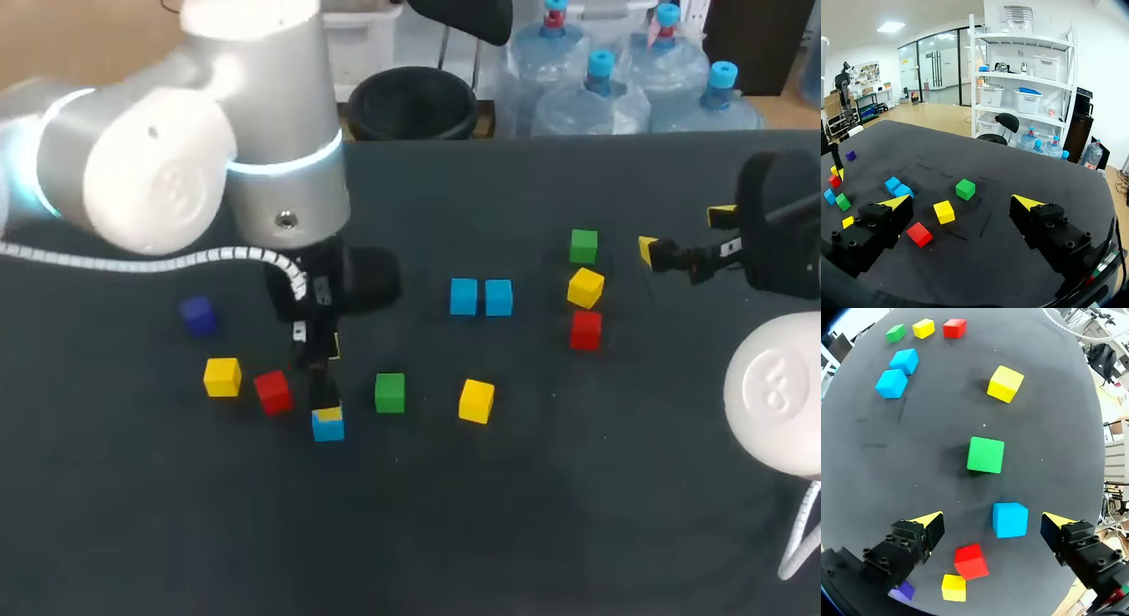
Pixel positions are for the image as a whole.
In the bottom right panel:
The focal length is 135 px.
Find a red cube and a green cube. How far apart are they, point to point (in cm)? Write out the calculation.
Red cube: pixel (971, 560), depth ≈ 11.2 cm
Green cube: pixel (985, 455), depth ≈ 11.9 cm
Gap in the image plane ≈ 10.9 cm
Depth gap = 11.9 − 11.2 = 0.7 cm
Distance = √(gap in the image plane² + depth gap²) = √(10.9² + 0.7²) = 10.9 cm
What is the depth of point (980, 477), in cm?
14.7
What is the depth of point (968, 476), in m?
0.14
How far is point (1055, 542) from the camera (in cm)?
7.1
